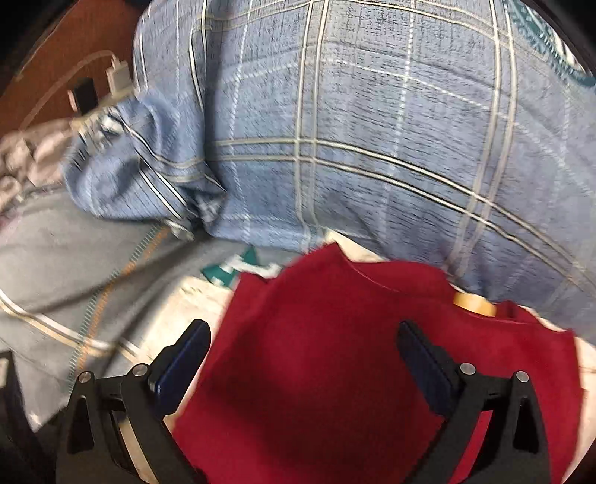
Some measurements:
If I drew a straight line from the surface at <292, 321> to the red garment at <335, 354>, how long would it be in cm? 3.4 centimeters
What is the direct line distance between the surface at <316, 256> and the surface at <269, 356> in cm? 7.3 centimeters
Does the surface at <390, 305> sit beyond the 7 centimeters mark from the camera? Yes
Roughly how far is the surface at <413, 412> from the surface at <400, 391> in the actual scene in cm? 1.7 centimeters
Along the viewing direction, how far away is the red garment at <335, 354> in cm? 12.7 centimeters
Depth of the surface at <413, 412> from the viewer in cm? 10.0 centimeters
